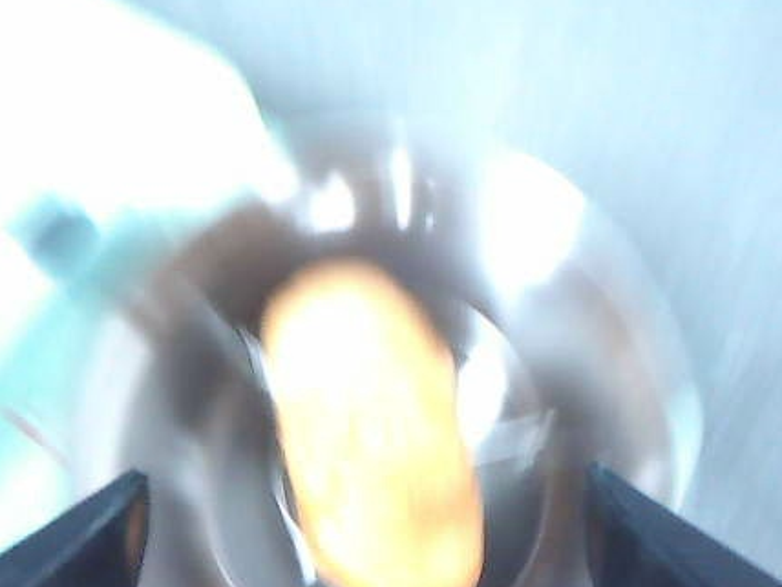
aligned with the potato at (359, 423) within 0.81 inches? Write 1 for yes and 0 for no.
0
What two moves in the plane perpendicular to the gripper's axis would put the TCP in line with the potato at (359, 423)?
left: 0.1 inches; down: 1.4 inches
